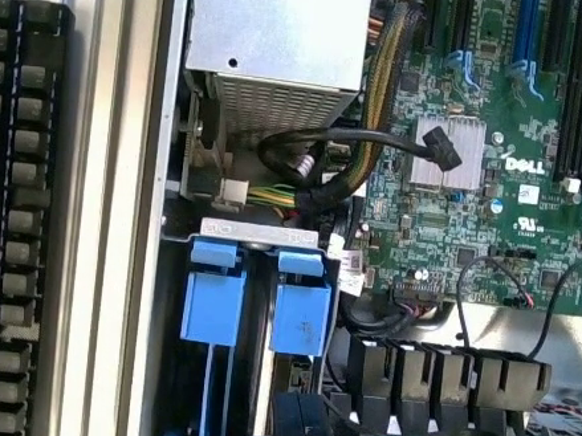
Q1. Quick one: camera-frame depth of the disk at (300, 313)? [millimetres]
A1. 197 millimetres.

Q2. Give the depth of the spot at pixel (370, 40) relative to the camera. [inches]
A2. 11.6 inches.

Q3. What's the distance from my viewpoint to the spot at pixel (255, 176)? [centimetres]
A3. 33.2 centimetres.

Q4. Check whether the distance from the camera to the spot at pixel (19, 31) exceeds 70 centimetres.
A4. No.

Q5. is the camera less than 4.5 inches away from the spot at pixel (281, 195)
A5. No.

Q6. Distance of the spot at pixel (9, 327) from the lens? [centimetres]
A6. 31.1 centimetres.

